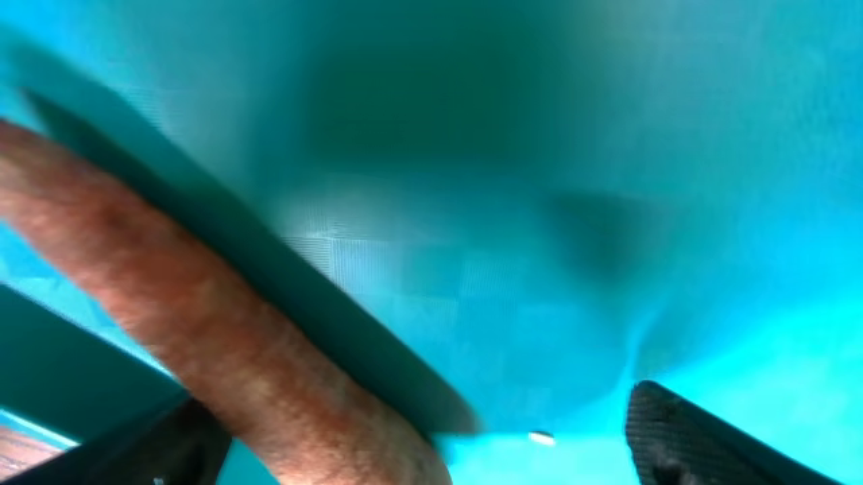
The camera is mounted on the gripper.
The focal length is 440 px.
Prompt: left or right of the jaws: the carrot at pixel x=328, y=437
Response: Left.

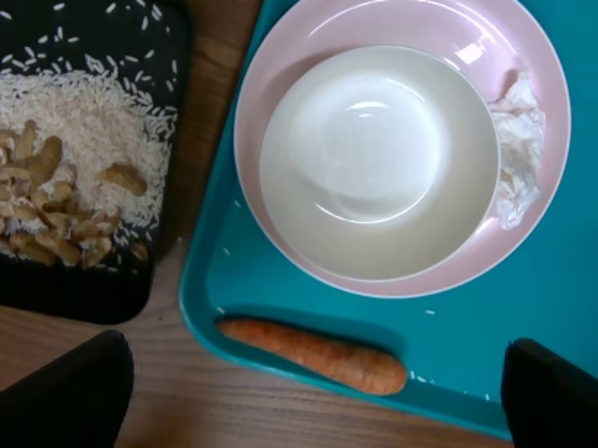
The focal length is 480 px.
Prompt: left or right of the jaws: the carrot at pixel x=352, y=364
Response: Right.

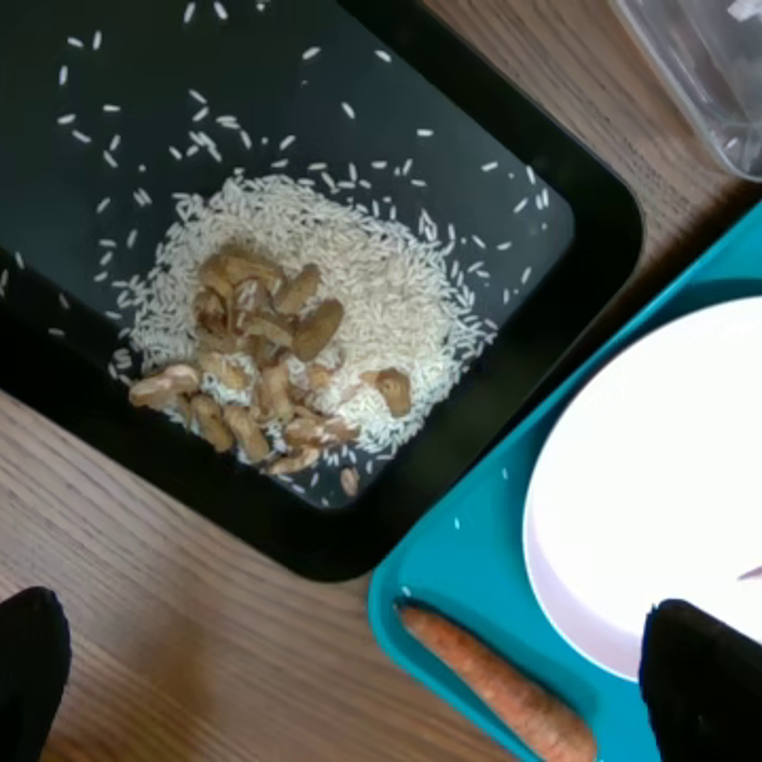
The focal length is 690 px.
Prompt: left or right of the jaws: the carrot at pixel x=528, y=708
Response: Right.

